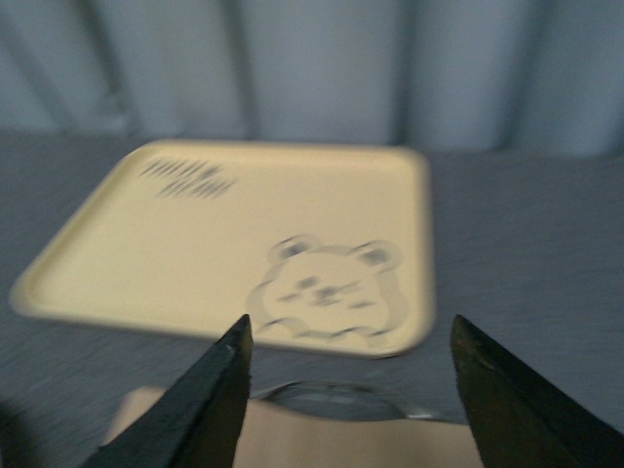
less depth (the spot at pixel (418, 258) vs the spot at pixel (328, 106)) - the spot at pixel (418, 258)
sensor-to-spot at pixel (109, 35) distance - 40 cm
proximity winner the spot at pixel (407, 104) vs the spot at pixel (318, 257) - the spot at pixel (318, 257)
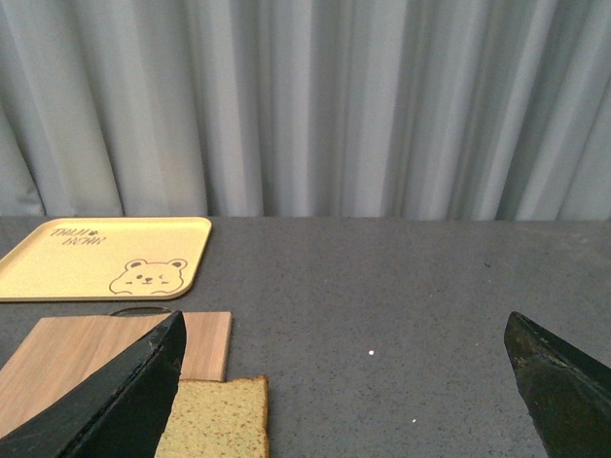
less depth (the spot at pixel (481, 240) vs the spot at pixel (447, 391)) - the spot at pixel (447, 391)
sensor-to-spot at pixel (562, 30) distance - 63 cm
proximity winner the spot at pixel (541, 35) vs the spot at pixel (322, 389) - the spot at pixel (322, 389)
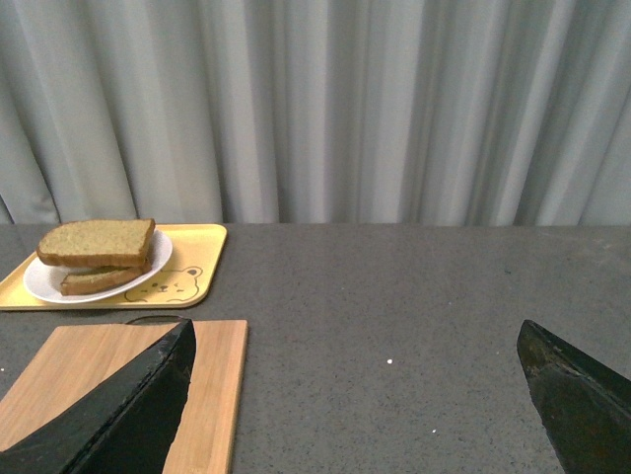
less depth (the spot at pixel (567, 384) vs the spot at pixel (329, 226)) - the spot at pixel (567, 384)
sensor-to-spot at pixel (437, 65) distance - 66 cm
